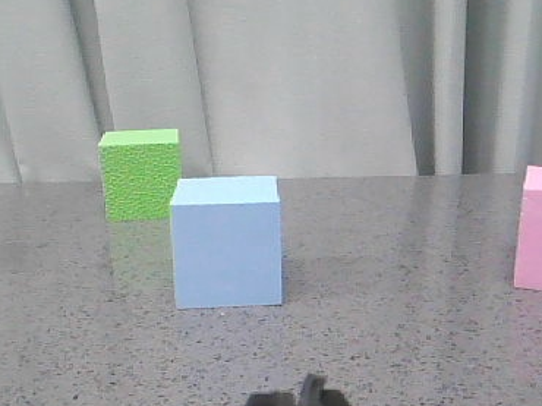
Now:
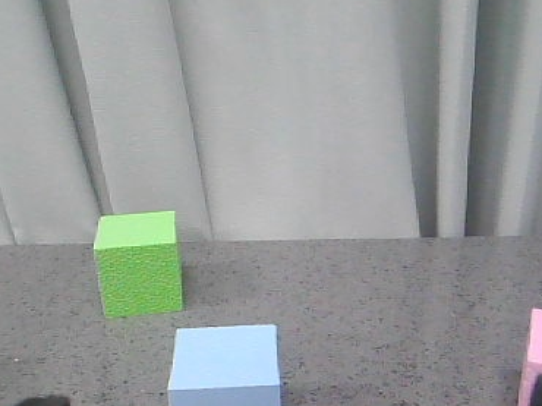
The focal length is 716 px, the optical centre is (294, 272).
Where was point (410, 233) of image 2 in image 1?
[409, 172]
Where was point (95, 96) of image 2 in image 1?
[105, 25]
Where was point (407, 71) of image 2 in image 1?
[403, 8]
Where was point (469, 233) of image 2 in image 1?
[466, 172]
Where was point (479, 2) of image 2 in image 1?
out of view
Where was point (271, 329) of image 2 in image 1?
[272, 178]
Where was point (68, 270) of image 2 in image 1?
[72, 196]
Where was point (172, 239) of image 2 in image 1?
[175, 142]
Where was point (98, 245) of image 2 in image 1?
[103, 143]
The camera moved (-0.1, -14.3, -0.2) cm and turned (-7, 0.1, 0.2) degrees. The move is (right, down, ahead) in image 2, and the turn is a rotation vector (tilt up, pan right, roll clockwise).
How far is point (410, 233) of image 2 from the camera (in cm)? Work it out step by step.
In image 1: (409, 172)
Lens distortion: small
Corrected for the turn = (409, 172) rotated by (7, -0.1, -0.2) degrees = (410, 80)
Parallax in y = 80 − 233 = -153 px
Pixels from centre = 80 − 272 = -192 px
Depth = (focal length × move down − pixels from centre × move ahead) / parallax = (716 × (-14.3) − (-192) × (-0.2)) / (-153) = (-10238.8 − 38.4) / (-153) = -10277.2 / (-153) = 67.2 cm
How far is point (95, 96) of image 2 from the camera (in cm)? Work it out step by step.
In image 1: (105, 25)
Lens distortion: small
Corrected for the turn = (105, 25) rotated by (7, -0.1, -0.2) degrees = (93, -77)
Parallax in y = -77 − 96 = -173 px
Pixels from centre = -77 − 272 = -349 px
Depth = (focal length × move down − pixels from centre × move ahead) / parallax = (716 × (-14.3) − (-349) × (-0.2)) / (-173) = (-10238.8 − 69.8) / (-173) = -10308.6 / (-173) = 59.6 cm
